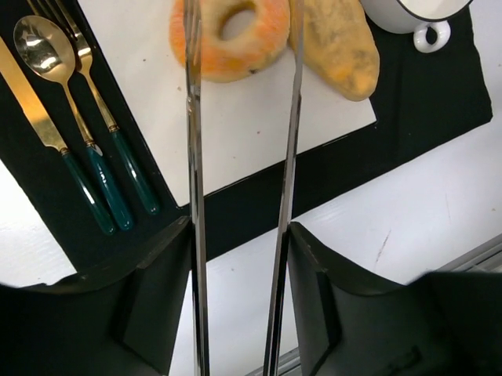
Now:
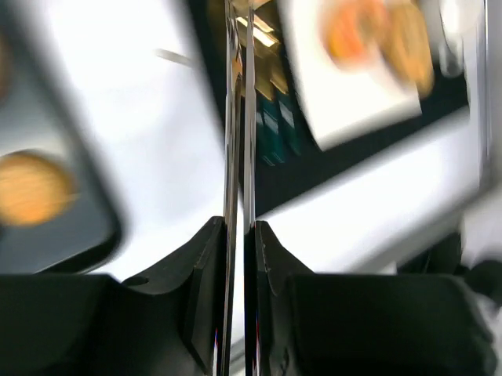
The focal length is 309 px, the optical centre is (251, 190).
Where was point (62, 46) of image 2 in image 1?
out of view
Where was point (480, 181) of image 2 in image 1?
out of view
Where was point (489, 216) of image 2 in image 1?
out of view
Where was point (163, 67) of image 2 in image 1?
out of view
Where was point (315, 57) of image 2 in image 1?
[161, 71]
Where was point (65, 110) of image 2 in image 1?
out of view
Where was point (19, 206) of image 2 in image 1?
out of view
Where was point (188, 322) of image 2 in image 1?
on the gripper
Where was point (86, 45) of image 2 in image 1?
out of view
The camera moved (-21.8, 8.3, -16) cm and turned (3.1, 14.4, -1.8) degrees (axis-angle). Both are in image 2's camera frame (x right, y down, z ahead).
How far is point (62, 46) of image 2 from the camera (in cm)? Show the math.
Same point in image 1: out of view, so can't triangulate
Depth ~ 28.8 cm
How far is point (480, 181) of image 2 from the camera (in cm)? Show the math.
Same point in image 1: out of view, so can't triangulate
Depth ~ 66.4 cm
